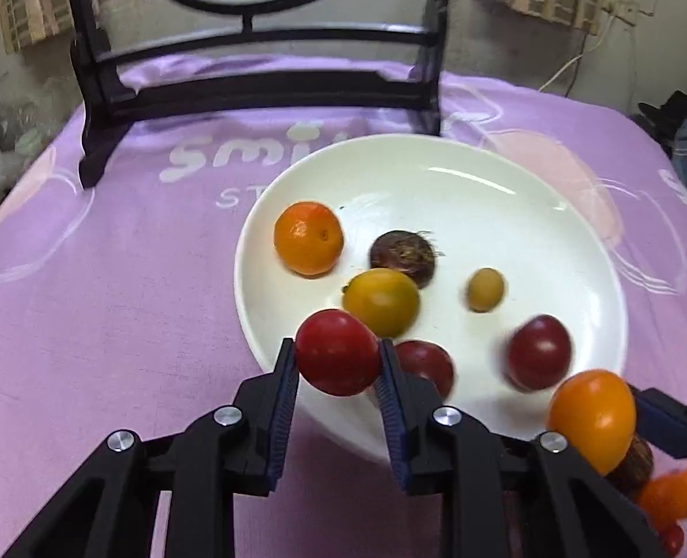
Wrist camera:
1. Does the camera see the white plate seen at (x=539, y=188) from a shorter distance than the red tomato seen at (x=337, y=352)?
No.
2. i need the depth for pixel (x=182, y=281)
The camera is 21.7 cm from pixel (x=182, y=281).
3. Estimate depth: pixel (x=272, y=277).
Somewhere near 20.5 cm.
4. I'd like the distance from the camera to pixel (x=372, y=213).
Somewhere near 25.6 cm.
